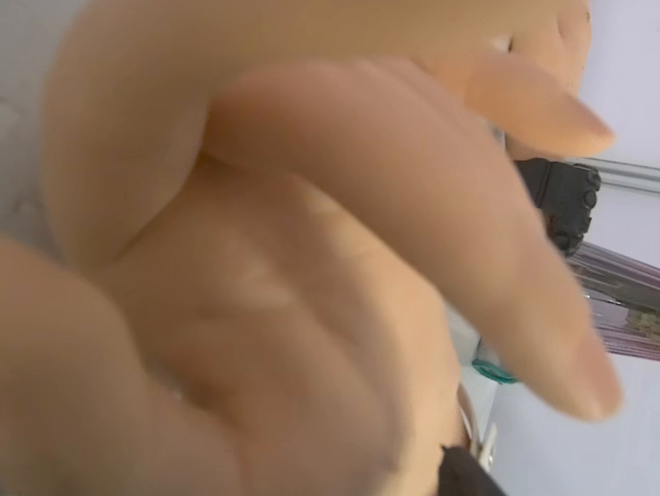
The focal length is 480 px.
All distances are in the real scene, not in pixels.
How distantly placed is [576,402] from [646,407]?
78.1 cm

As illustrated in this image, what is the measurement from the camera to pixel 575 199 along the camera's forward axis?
0.287m

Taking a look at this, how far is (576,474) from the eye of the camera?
732 mm

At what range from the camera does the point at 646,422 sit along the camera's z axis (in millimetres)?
726

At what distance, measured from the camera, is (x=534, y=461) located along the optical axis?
0.748 m

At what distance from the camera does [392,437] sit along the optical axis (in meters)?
0.099

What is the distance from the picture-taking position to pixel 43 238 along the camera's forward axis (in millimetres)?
70

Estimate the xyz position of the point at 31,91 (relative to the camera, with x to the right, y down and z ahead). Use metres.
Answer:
(-0.041, -0.020, 0.062)

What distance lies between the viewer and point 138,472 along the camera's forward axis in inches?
2.49

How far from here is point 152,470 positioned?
0.065m

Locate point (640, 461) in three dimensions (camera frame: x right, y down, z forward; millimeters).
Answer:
(418, 267, 717)

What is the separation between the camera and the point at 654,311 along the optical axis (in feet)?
1.418

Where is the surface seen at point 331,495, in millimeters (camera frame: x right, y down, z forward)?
(0, 39, 86)
